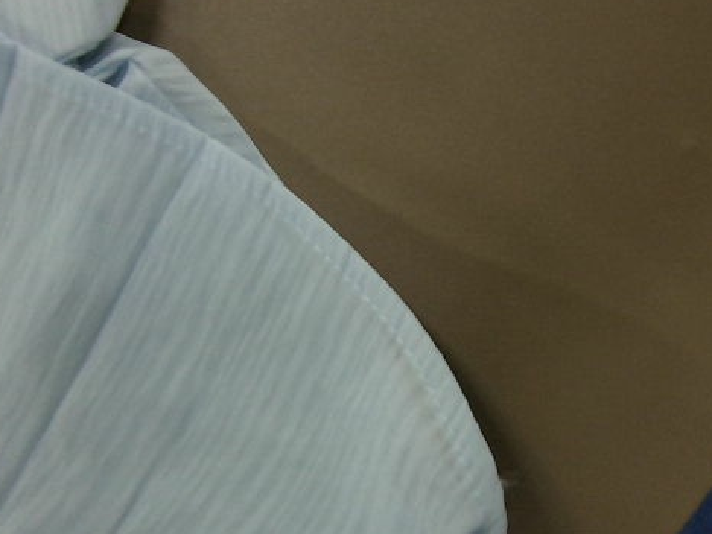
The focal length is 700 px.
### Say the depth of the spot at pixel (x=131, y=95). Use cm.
19.8 centimeters

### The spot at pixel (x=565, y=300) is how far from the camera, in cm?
18.1 centimeters

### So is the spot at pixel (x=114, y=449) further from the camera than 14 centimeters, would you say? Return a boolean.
true

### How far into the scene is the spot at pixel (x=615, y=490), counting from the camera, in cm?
17.8 centimeters

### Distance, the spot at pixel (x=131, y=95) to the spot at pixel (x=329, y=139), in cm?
5.6 centimeters

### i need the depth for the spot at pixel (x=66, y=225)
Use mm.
199 millimeters

